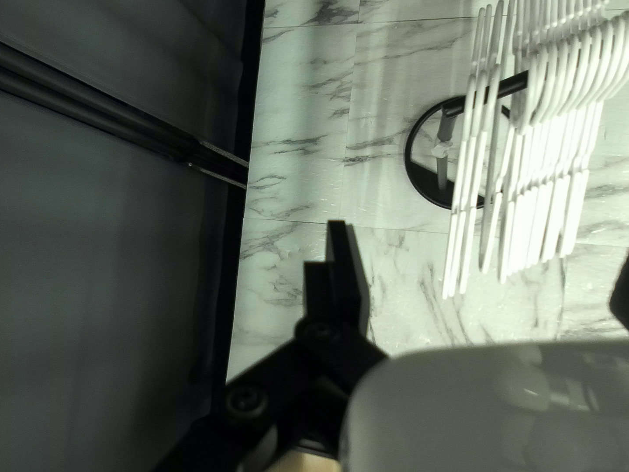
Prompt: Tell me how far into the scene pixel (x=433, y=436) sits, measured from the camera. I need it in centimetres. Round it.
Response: 7 centimetres

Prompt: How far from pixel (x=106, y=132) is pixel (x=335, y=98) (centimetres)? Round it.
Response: 34 centimetres

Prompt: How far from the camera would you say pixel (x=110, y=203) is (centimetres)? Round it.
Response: 63 centimetres

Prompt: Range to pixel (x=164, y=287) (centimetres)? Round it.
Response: 75 centimetres

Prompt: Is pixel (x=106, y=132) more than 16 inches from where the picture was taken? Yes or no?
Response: Yes

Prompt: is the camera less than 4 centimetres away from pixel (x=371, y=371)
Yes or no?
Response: No

